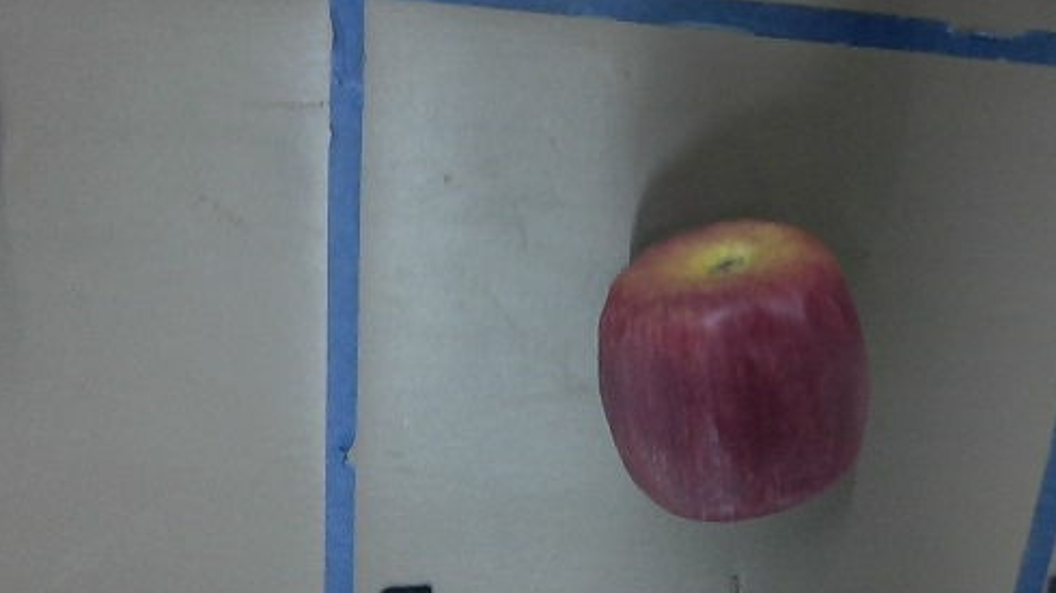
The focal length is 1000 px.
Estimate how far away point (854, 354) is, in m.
0.26
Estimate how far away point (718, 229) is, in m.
0.29
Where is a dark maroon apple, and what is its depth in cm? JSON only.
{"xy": [729, 331], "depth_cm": 25.0}
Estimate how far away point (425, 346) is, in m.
0.32
